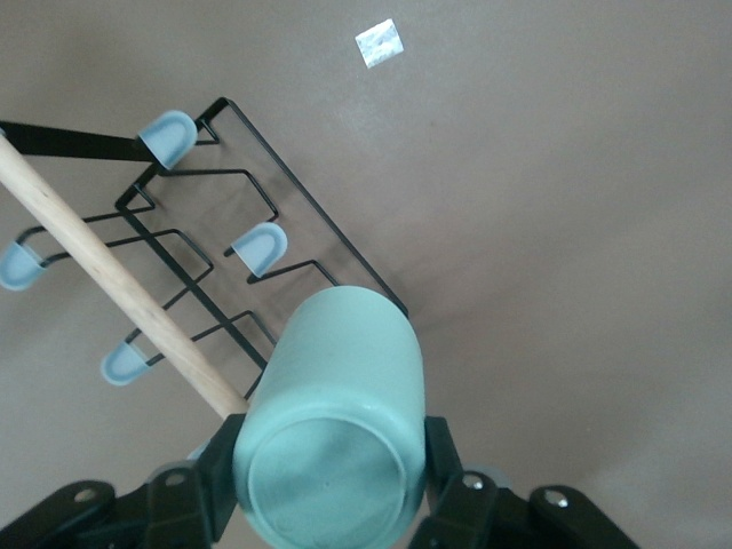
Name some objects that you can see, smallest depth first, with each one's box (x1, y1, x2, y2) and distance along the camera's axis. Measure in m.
silver square sticker: [356, 18, 404, 69], 0.324 m
black metal cup rack: [0, 97, 408, 398], 0.366 m

